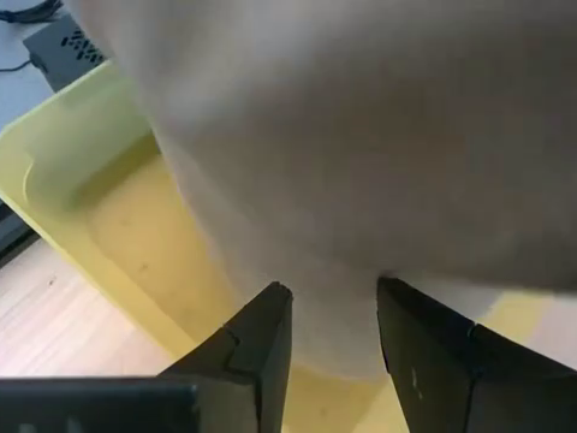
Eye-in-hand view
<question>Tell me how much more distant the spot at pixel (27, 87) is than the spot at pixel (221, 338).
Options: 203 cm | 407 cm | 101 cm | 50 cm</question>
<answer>101 cm</answer>
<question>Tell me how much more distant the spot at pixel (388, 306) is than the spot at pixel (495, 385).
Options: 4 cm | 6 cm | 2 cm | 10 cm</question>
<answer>4 cm</answer>
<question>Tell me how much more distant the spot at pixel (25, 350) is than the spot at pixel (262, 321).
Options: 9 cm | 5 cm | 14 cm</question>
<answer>9 cm</answer>
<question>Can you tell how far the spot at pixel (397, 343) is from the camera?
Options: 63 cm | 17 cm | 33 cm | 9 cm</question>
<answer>9 cm</answer>
